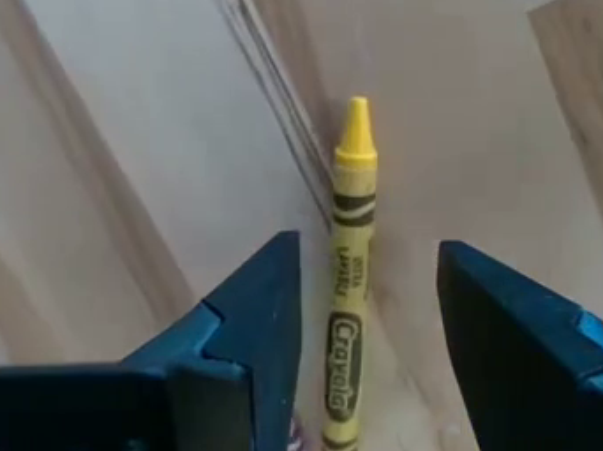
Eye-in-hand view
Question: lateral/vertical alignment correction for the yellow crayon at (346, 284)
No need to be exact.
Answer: Roughly 1 centimetre left and 1 centimetre down.

